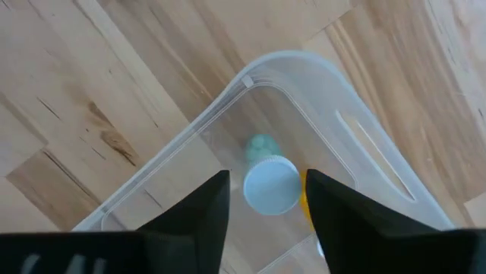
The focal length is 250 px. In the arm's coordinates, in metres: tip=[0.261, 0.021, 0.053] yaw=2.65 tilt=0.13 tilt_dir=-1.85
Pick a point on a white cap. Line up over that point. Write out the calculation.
White cap: at (272, 187)
Spot straight below the gripper: (271, 178)
Gap right in the picture ≈ -0.001 m
Gap up in the picture ≈ -0.003 m
Picture right, in the arm's axes = (cos(yaw), sin(yaw)) = (cos(2.65), sin(2.65)) = (-0.882, 0.472)
Picture up, in the arm's axes = (-sin(yaw), cos(yaw)) = (-0.472, -0.882)
Move = gap right · picture right + gap up · picture up = -0.001 · (-0.882, 0.472) + (-0.003) · (-0.472, -0.882) = (0.002, 0.002) m
Goal = tip + move = (0.261, 0.021) + (0.002, 0.002) = (0.263, 0.023) m
Length of the move = √(0.002² + 0.002²) = 0.003 m
Lined up to begin with (within 0.02 m)? 0.003 < 0.02, so yes
